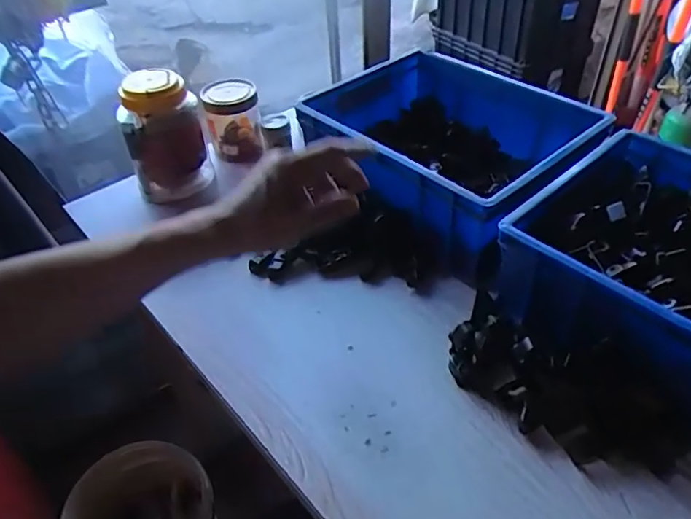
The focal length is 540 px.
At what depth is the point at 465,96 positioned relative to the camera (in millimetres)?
846

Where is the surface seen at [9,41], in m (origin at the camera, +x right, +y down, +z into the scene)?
(-0.543, -0.352, 0.876)

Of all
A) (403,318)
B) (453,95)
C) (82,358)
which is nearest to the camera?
(403,318)

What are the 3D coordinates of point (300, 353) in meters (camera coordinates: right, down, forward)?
(-0.049, 0.102, 0.587)

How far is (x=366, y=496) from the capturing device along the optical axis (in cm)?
47.6

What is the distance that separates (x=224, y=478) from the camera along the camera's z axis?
1126 millimetres

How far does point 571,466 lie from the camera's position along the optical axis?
0.49 meters

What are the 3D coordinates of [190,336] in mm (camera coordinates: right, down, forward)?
(-173, 86, 603)

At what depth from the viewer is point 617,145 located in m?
0.65

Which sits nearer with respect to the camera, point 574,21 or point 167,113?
point 167,113

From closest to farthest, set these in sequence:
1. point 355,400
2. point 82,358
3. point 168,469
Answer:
point 355,400 < point 168,469 < point 82,358

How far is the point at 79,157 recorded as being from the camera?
1.11m

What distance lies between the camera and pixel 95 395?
129.3 cm

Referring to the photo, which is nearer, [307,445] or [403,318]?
[307,445]

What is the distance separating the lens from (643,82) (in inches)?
79.47

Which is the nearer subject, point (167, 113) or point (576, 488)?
point (576, 488)

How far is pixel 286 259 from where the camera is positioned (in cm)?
68.3

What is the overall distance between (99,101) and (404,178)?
78.8 cm

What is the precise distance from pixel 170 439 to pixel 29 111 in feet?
2.29

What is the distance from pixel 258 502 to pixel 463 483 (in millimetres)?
749

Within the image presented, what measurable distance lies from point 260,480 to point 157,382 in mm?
372

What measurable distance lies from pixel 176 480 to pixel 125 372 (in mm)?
319

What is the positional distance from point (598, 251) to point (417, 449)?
27.5 centimetres
